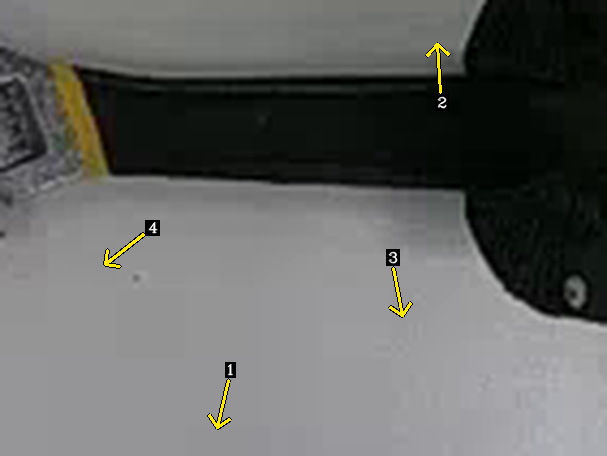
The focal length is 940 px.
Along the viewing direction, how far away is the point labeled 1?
0.19 m.
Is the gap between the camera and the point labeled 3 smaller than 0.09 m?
Nope.
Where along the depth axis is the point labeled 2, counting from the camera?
0.19 m.
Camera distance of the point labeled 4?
0.18 m.
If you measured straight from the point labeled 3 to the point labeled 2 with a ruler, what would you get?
0.05 m.
